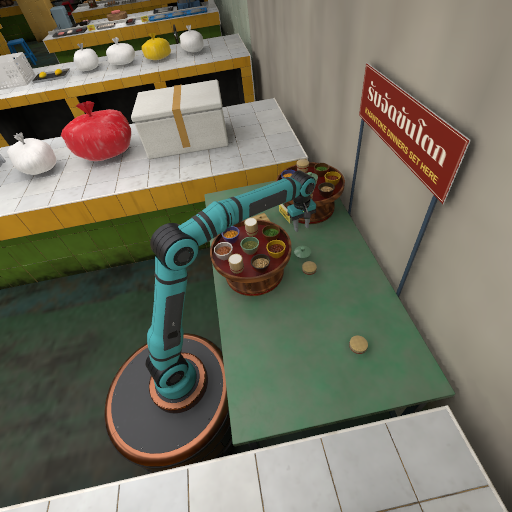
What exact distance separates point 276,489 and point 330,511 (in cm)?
14.7

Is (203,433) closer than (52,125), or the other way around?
(203,433)

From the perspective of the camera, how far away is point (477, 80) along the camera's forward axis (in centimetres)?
74.9

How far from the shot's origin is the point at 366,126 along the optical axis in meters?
1.345

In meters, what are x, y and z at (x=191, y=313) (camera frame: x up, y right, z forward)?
(-0.405, -0.454, 2.247)

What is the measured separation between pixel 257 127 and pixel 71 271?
185.7cm

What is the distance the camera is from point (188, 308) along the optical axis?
2278mm

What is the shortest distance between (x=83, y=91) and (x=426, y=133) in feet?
12.020

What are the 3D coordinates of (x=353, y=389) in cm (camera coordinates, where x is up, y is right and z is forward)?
(-45.5, 33.2, 108.7)

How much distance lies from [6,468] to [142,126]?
205.7 centimetres

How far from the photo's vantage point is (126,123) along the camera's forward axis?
212.5 centimetres

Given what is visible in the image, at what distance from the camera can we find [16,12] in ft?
26.607

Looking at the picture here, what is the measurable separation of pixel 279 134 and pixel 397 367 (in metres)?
1.673

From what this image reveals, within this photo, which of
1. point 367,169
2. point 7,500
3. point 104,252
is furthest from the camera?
point 104,252

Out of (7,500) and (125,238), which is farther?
(125,238)

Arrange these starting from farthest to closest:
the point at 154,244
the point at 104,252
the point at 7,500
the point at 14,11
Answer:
the point at 14,11 → the point at 104,252 → the point at 7,500 → the point at 154,244

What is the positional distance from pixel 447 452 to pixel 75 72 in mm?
4648

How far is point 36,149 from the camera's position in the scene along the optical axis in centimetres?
203.5

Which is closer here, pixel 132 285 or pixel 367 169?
pixel 367 169

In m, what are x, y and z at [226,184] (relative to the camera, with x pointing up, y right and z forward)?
(0.451, -0.186, 2.015)

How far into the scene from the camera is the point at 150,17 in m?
5.253

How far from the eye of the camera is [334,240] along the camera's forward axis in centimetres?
156.2

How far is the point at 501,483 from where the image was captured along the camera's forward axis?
37.46 inches
